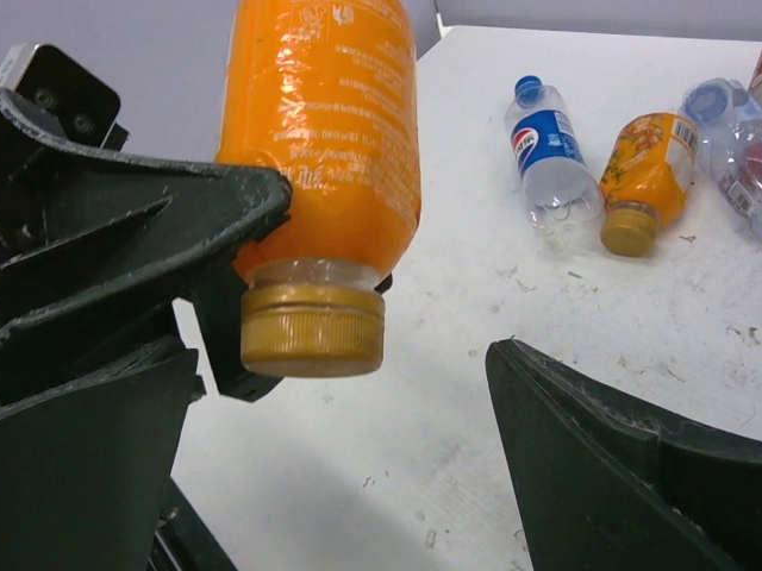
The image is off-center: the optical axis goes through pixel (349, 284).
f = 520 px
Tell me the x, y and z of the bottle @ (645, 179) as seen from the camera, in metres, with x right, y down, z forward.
(0.232, -0.083, 0.402)
